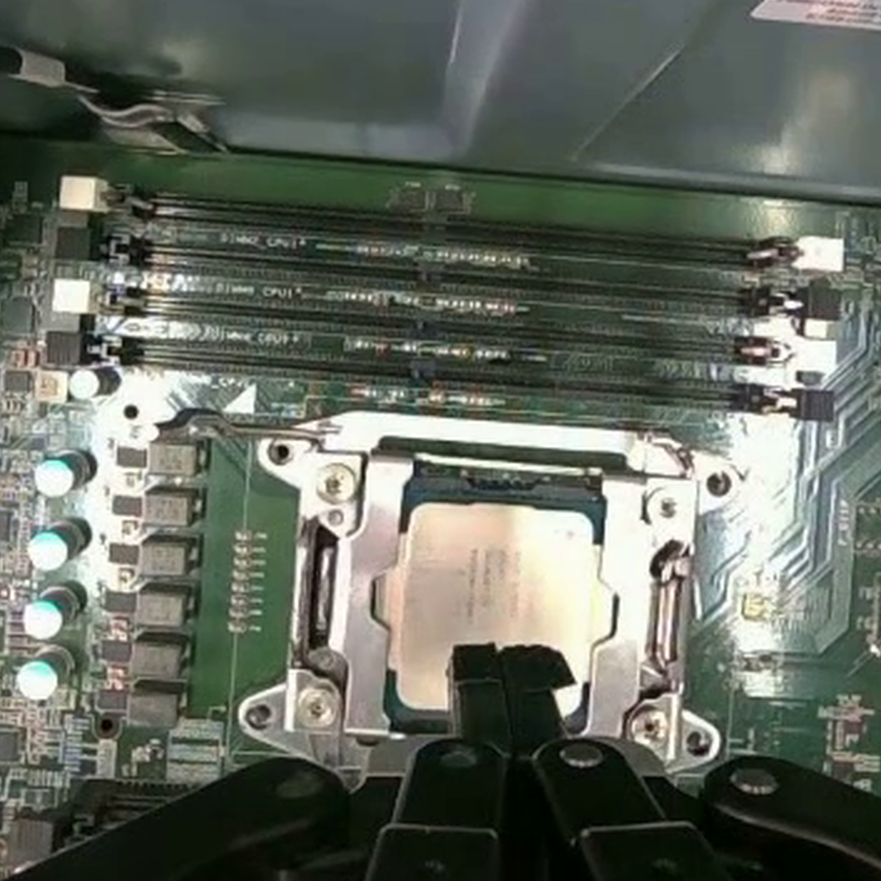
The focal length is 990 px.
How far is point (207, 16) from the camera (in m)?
0.14
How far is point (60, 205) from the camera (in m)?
0.21
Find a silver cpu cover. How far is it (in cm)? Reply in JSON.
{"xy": [454, 531], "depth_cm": 20.4}
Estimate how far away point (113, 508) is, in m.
0.21
